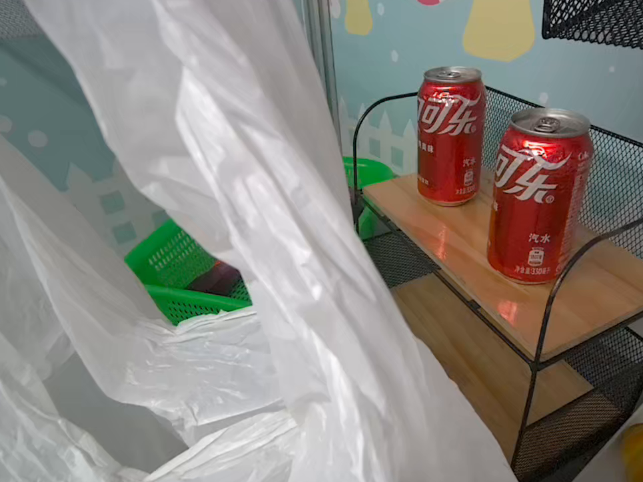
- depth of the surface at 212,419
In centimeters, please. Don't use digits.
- Eighteen centimetres.
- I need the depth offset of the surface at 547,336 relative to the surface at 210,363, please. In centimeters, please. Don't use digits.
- Ten centimetres.
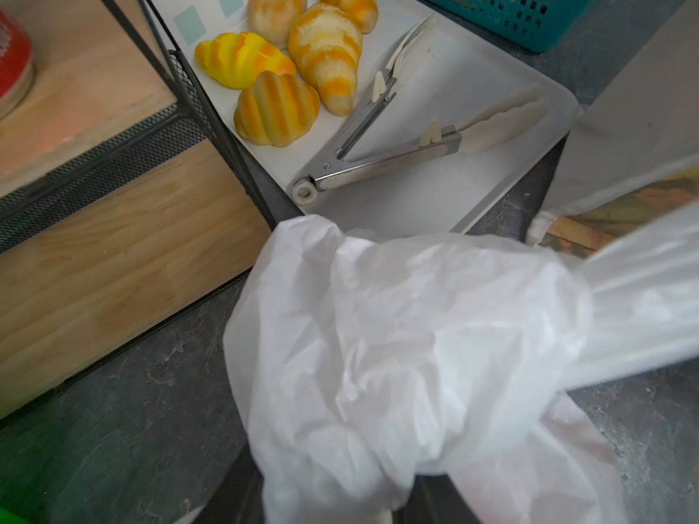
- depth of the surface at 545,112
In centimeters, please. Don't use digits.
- Twenty-eight centimetres.
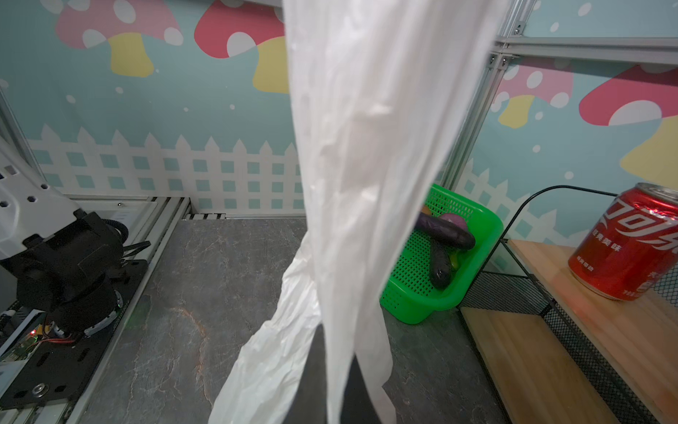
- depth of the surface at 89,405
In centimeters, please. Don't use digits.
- Twenty-eight centimetres.
